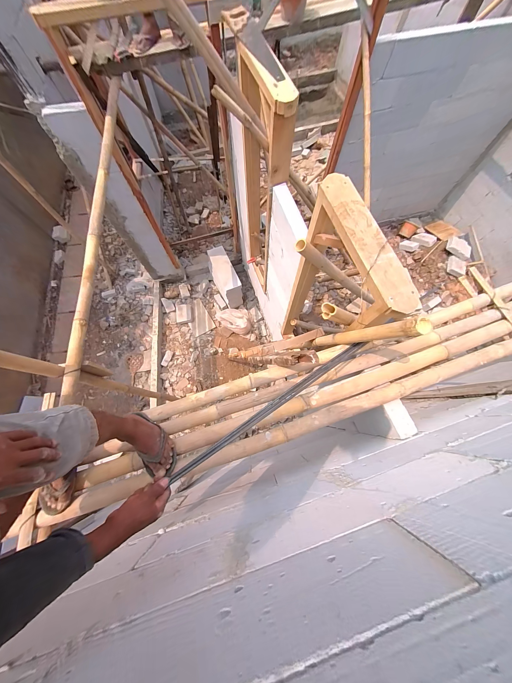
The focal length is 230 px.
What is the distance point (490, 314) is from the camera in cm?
105.2

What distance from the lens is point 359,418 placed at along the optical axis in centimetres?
136.8

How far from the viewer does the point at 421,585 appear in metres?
0.29

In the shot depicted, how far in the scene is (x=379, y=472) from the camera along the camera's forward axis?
0.68 metres

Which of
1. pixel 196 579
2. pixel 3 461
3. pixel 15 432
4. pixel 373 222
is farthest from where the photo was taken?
pixel 373 222

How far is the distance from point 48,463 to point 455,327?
1405 millimetres

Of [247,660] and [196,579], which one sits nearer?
[247,660]

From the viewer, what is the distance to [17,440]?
0.36m

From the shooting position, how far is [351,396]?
89.5cm

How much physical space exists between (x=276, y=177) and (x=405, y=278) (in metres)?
0.98

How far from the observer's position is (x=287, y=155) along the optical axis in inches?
47.45

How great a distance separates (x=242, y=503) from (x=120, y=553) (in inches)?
16.08

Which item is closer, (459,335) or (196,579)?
(196,579)

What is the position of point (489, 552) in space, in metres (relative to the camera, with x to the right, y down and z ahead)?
(0.302, 0.272, 0.301)

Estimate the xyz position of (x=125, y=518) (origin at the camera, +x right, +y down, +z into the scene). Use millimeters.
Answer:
(-243, 328, 433)

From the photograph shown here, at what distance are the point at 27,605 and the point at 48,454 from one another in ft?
0.59

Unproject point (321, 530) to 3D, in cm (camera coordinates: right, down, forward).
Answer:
(13.7, 39.3, 48.3)

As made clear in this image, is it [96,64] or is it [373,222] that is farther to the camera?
[96,64]

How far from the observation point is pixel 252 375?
0.90 m

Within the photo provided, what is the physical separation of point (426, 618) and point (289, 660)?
0.15 m

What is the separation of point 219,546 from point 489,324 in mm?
1346

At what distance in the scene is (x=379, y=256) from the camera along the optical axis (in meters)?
0.71

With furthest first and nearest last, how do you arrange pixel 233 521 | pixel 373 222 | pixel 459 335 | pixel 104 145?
pixel 104 145
pixel 459 335
pixel 373 222
pixel 233 521
